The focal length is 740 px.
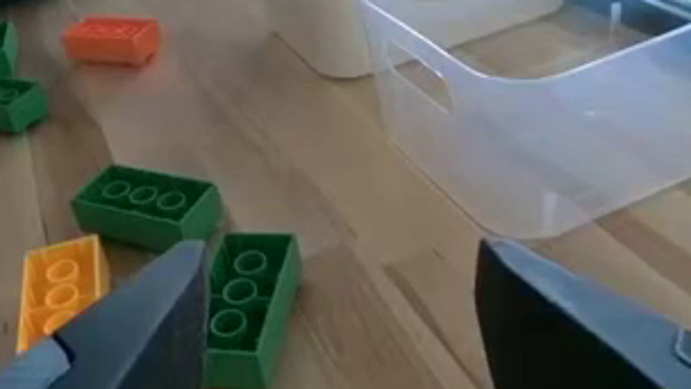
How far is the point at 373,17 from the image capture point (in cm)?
34.2

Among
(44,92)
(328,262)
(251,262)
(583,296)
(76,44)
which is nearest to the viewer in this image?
(583,296)

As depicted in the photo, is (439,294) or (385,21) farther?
(385,21)

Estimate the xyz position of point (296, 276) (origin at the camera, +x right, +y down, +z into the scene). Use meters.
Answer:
(-0.021, 0.034, 0.308)

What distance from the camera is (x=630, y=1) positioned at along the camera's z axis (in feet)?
1.541

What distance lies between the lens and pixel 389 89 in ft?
1.229

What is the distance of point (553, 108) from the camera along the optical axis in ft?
0.898

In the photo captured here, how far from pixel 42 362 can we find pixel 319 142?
33.7 cm

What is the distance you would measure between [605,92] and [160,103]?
277 mm

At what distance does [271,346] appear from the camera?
27.1 cm

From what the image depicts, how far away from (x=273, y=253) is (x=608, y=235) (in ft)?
0.462

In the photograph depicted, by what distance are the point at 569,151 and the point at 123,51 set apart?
0.325m

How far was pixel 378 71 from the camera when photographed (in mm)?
376

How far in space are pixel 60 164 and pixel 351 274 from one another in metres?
0.195

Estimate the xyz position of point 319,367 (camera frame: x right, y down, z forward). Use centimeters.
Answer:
(-1.0, 6.4, 27.7)

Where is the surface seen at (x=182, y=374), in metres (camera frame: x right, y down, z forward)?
(-0.020, 0.021, 0.087)

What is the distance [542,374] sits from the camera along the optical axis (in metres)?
0.088

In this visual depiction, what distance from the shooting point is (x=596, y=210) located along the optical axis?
1.064 ft

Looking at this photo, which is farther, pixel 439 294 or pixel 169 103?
pixel 169 103

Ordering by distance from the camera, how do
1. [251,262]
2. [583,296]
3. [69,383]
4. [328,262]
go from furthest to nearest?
[328,262] → [251,262] → [583,296] → [69,383]

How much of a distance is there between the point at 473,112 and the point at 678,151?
0.101 metres

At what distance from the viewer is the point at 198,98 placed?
456mm

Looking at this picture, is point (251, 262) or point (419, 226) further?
point (419, 226)
